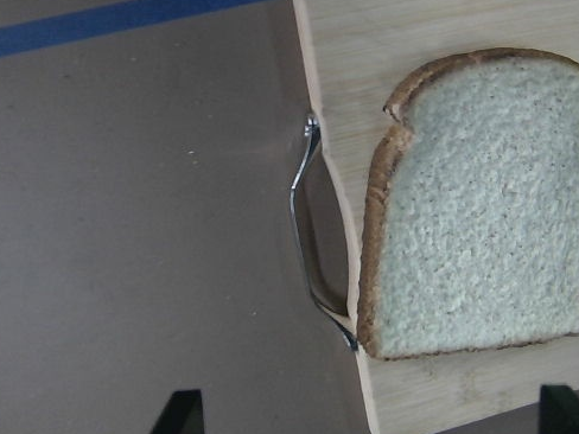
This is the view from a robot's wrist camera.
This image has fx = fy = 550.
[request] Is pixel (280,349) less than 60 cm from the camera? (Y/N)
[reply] Y
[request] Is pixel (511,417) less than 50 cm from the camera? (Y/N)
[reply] Y
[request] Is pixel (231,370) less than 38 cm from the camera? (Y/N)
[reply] Y
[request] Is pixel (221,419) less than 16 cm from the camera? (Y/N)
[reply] N
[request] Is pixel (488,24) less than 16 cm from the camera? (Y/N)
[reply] N
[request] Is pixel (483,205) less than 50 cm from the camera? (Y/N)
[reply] Y
